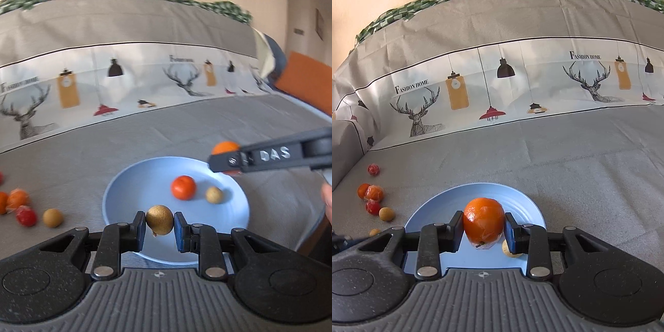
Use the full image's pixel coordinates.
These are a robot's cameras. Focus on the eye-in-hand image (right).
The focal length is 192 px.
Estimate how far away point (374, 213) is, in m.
0.325
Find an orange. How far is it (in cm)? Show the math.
Location: (484, 223)
Endpoints: (484, 197), (484, 245)
Size in pixels = 245 − 197 = 48 px
Real size ≈ 3.3 cm
Depth = focal length × real size ÷ size in pixels = 192 × 3.3 ÷ 48 = 13.2 cm
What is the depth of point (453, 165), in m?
0.411
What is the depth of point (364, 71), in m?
0.545
